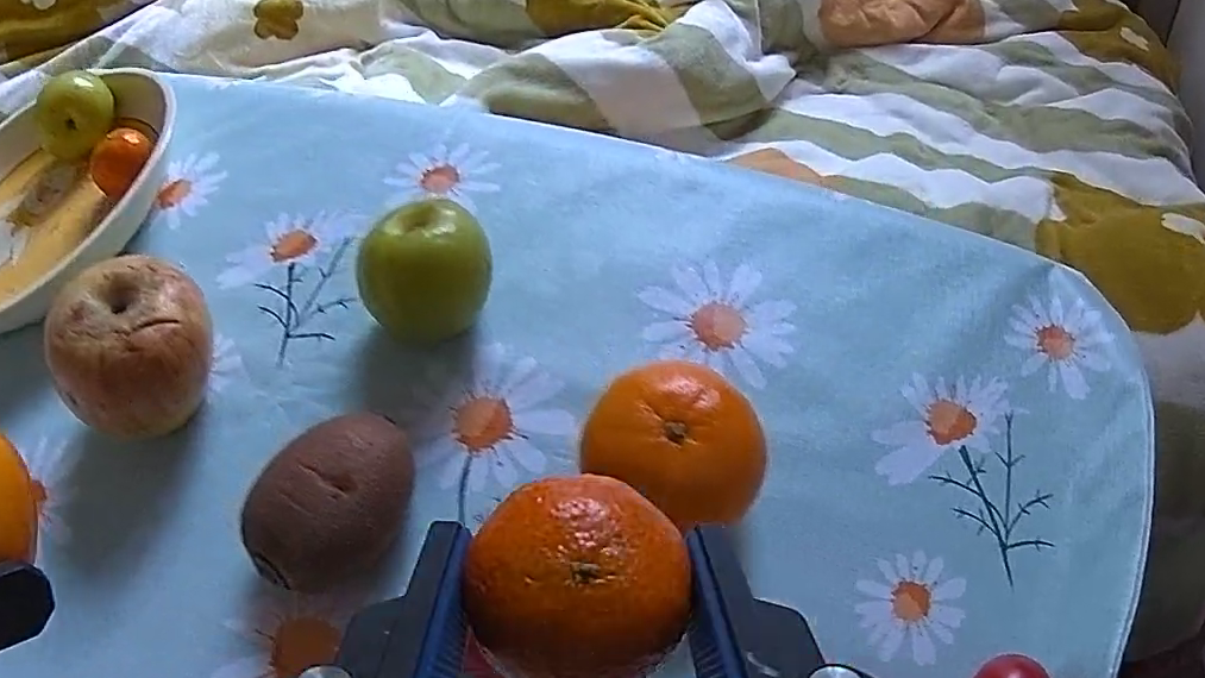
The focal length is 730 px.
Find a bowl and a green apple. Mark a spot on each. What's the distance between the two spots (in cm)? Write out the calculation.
Bowl: at (31, 207), depth ≈ 34.4 cm
Green apple: at (427, 251), depth ≈ 24.8 cm
Difference across the image ≈ 28.1 cm
Depth difference = 34.4 - 24.8 = 9.6 cm
Straight-line distance = √(difference across the image² + depth difference²) = √(28.1² + 9.6²) = 29.7 cm
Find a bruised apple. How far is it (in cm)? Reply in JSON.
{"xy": [130, 331], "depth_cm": 22.4}
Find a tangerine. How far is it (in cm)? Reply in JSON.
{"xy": [572, 572], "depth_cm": 10.0}
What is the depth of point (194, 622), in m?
0.223
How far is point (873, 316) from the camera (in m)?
0.280
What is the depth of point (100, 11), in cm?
77.2
